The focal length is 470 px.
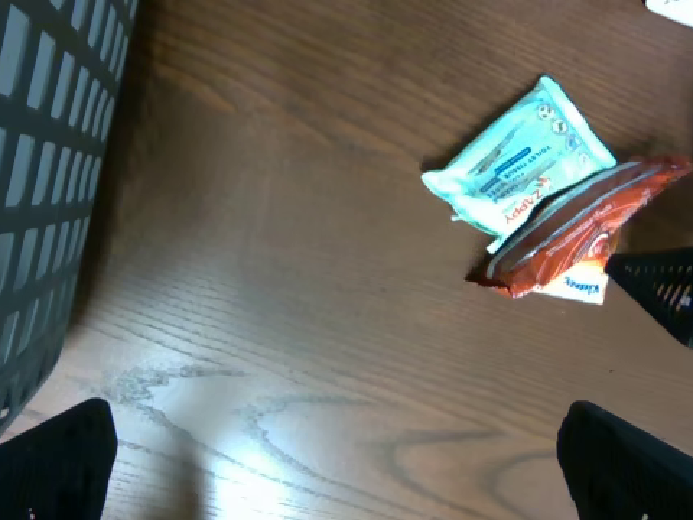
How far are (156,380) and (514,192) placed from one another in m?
0.293

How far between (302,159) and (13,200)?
199 mm

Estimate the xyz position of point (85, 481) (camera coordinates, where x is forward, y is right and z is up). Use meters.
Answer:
(0.088, -0.051, -0.043)

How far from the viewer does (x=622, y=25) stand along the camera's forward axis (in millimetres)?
376

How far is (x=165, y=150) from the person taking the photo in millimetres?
323

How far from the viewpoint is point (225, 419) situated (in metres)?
0.354

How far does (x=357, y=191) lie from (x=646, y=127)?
0.249m

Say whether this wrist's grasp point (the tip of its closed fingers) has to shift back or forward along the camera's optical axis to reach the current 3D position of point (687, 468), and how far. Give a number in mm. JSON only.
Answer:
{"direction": "back", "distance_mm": 29}

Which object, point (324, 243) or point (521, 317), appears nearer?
point (324, 243)

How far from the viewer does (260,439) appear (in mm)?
361

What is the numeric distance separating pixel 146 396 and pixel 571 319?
1.134 ft

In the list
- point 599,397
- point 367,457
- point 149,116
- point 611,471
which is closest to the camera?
point 611,471

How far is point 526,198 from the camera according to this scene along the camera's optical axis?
33.7 centimetres

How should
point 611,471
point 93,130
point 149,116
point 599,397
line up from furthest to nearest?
point 599,397
point 149,116
point 93,130
point 611,471

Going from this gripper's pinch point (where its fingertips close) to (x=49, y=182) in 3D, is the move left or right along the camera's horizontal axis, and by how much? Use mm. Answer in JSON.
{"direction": "left", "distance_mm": 132}

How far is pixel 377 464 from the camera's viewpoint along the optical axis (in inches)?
15.02

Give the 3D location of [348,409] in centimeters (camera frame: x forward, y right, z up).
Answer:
(37.1, 0.1, -11.9)

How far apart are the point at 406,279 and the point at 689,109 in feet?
0.919

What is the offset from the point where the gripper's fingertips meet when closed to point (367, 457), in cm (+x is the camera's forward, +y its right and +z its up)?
(28.4, 2.0, -12.6)

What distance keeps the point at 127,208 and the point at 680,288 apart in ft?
1.192

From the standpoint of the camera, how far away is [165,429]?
0.347m

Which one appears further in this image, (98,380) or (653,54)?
(653,54)

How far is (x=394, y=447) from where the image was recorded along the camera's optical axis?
1.256 ft

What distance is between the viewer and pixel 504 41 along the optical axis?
0.359 metres

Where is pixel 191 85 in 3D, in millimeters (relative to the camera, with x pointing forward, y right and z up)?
(322, -108, 121)

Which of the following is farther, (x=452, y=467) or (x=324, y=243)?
(x=452, y=467)

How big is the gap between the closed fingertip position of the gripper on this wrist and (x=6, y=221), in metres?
0.157
